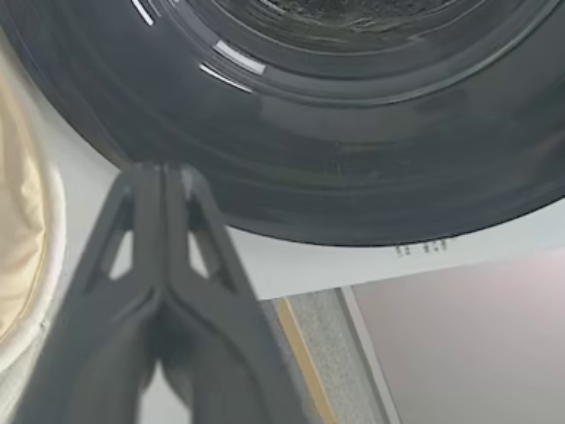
Looking through the camera, pixel (107, 25) is about 19.1 in away.
The vector from pixel (448, 404) to pixel (214, 113) has a length of 63.5 in.
Pixel (473, 417) has a depth from the camera of 77.8 in.
The estimated depth of pixel (446, 225) from the camera is 20.6 in.
The image puts pixel (214, 113) at a depth of 20.1 in.
